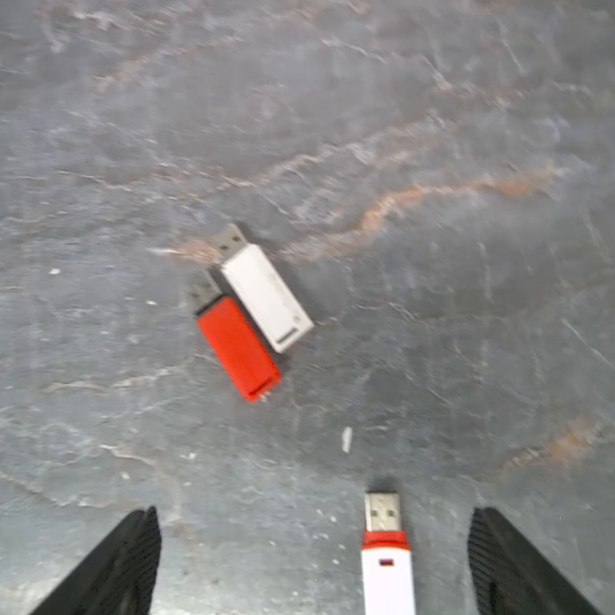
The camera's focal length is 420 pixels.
left/right shift for the red-collared drive @ (388, 592) = 25 millimeters right
fingertip plane to the red-collared drive @ (388, 592) = 25 millimeters
the red-collared drive @ (388, 592) offset above or below gripper aim (wrist camera) = 67 millimeters down
